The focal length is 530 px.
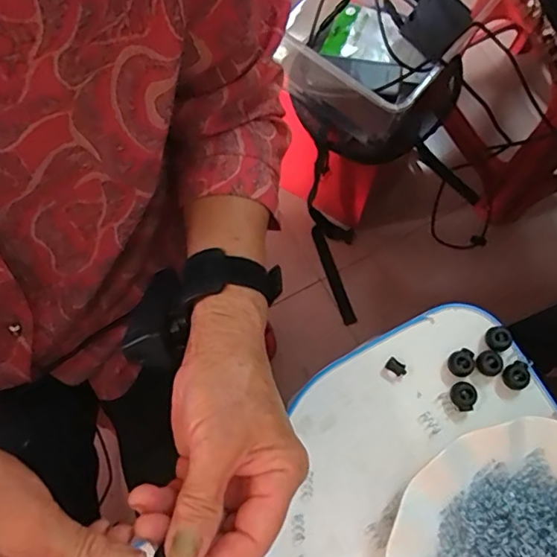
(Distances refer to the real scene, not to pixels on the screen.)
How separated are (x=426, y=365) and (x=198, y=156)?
0.22 meters

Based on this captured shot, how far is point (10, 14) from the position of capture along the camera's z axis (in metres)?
0.21

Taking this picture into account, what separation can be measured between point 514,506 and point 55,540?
0.877 feet

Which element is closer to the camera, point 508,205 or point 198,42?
point 198,42

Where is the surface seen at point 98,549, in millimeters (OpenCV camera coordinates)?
(-85, 127, 248)

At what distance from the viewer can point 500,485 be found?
339mm

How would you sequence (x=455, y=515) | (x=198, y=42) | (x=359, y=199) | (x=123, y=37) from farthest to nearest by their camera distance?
(x=359, y=199), (x=455, y=515), (x=198, y=42), (x=123, y=37)

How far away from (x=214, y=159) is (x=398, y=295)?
80.4 centimetres

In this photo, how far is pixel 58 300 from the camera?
0.39m

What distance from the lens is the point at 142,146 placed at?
0.31m

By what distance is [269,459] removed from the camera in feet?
0.90

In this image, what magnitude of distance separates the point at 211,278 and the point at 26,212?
0.12 meters

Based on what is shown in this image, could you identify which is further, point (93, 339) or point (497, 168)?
point (497, 168)

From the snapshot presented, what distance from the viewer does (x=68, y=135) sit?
297 mm

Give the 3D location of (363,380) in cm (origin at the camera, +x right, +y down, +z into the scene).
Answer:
(6.2, 7.4, 38.1)

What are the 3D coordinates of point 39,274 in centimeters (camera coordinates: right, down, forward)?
(-16.8, -0.3, 37.0)

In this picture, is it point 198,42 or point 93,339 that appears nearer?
point 198,42

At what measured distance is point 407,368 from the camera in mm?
377

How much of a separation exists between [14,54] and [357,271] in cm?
91.8

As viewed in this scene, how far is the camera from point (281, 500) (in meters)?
0.27

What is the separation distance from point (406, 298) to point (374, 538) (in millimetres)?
798

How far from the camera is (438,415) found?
369 mm

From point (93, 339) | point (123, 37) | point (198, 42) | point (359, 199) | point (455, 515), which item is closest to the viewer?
point (123, 37)
